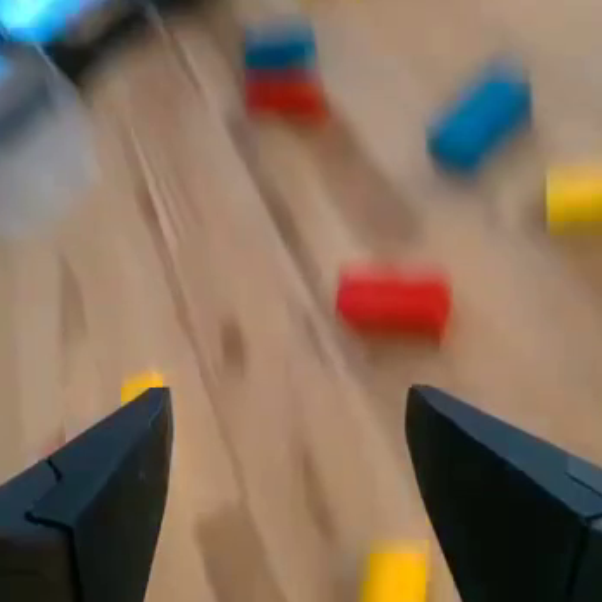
I'm curious how long the red bar block located at (391, 301) is. I need it in m. Answer: 0.064 meters
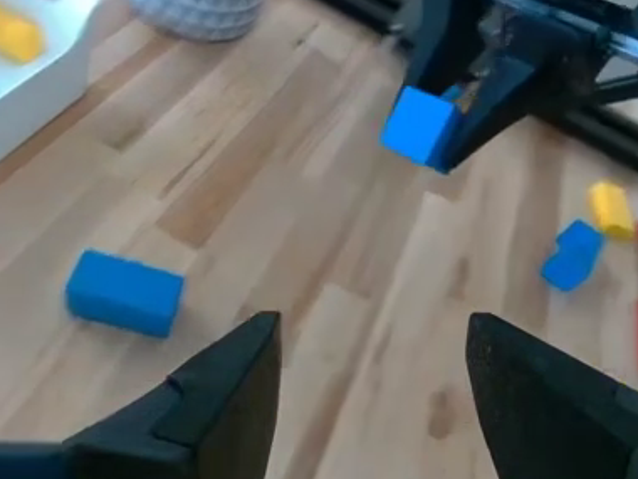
I'm curious how long the small blue block located at (123, 293) is. I need it in m. Answer: 0.062 meters
